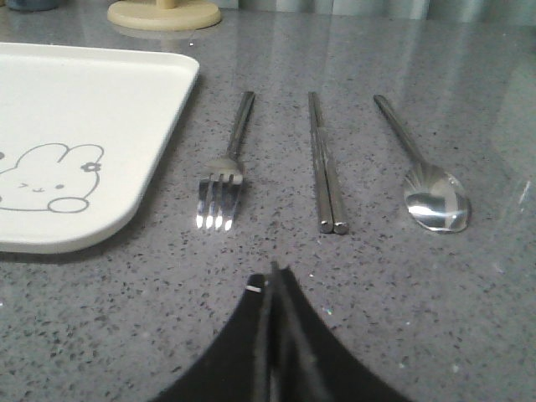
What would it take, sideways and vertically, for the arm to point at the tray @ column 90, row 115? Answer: Left 13.5 cm; up 1.6 cm.
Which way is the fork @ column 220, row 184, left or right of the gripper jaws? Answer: Left.
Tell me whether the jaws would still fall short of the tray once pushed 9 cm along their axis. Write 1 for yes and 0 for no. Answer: 1
